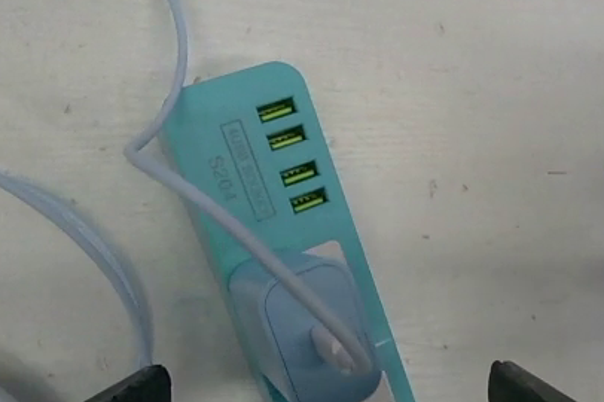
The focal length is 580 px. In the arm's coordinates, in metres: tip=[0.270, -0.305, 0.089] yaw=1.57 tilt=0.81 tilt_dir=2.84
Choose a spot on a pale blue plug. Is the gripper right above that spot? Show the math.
Pale blue plug: at (308, 334)
Going straight down, the gripper lands at: (315, 363)
Gap right in the image: about -0.002 m
Gap up in the image: about 0.008 m
Image right, in the arm's axes = (cos(yaw), sin(yaw)) = (cos(1.57), sin(1.57)) = (0.001, 1.000)
Image up, in the arm's axes = (-sin(yaw), cos(yaw)) = (-1.000, 0.001)
Move = gap right * image right + gap up * image up = -0.002 * (0.001, 1.000) + 0.008 * (-1.000, 0.001) = (-0.008, -0.002) m
Goal = tip + move = (0.270, -0.305) + (-0.008, -0.002) = (0.262, -0.307) m
Length of the move = sqrt((-0.008)^2 + (-0.002)^2) = 0.008 m
Lined up (within 0.02 m)? 0.008 < 0.02, so yes
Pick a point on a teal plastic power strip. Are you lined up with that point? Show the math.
Teal plastic power strip: at (250, 142)
Going straight down, the gripper lands at: (315, 363)
Gap right in the image: about -0.014 m
Gap up in the image: about 0.065 m
Image right, in the arm's axes = (cos(yaw), sin(yaw)) = (cos(1.57), sin(1.57)) = (0.001, 1.000)
Image up, in the arm's axes = (-sin(yaw), cos(yaw)) = (-1.000, 0.001)
Move = gap right * image right + gap up * image up = -0.014 * (0.001, 1.000) + 0.065 * (-1.000, 0.001) = (-0.065, -0.014) m
Goal = tip + move = (0.270, -0.305) + (-0.065, -0.014) = (0.205, -0.319) m
Length of the move = sqrt((-0.065)^2 + (-0.014)^2) = 0.066 m
Lined up (within 0.02 m)? 0.066 >= 0.02, so no
